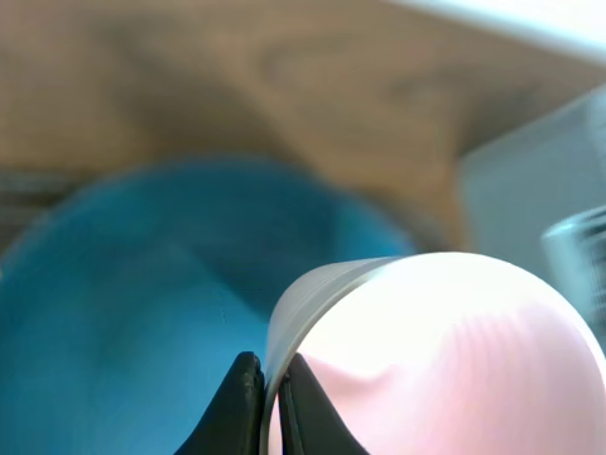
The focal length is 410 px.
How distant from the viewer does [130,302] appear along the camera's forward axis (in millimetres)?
186

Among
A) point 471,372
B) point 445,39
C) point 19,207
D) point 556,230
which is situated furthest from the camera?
point 445,39

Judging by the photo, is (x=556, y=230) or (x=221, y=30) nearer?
(x=556, y=230)

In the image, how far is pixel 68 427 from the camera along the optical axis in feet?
0.521

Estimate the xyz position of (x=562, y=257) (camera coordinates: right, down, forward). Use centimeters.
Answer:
(14.6, 1.7, 24.2)

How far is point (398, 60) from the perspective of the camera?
33.4 cm

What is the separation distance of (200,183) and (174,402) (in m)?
0.103

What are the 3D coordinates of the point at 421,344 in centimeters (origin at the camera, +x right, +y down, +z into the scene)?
(3.6, 3.6, 12.9)

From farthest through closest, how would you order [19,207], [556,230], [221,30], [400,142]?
[400,142] > [221,30] > [556,230] > [19,207]

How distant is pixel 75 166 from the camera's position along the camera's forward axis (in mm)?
200

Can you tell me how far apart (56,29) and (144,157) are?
0.090 m

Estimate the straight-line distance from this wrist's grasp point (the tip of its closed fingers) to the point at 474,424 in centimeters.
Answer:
6.3

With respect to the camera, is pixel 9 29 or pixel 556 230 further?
pixel 556 230

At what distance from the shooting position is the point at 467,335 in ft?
0.395

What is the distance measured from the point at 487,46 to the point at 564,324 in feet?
1.192

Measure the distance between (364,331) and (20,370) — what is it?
13.5 cm

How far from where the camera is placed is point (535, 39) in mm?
437

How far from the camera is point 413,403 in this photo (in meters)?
0.129

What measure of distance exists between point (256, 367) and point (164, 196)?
12.7 cm

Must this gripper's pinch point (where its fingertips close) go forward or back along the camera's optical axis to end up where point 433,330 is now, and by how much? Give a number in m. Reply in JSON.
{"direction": "forward", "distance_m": 0.031}

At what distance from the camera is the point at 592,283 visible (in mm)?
234

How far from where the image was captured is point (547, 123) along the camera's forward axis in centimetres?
26.2

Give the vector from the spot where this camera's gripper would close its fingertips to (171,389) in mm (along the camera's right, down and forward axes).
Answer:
(-52, 41, 89)

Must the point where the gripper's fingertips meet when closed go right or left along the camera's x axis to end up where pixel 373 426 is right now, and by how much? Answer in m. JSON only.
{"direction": "right", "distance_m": 0.030}

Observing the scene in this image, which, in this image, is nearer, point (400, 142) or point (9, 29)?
point (9, 29)

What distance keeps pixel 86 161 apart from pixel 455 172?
253 millimetres

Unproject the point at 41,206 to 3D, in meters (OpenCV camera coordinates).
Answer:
(-0.124, -0.010, 0.184)
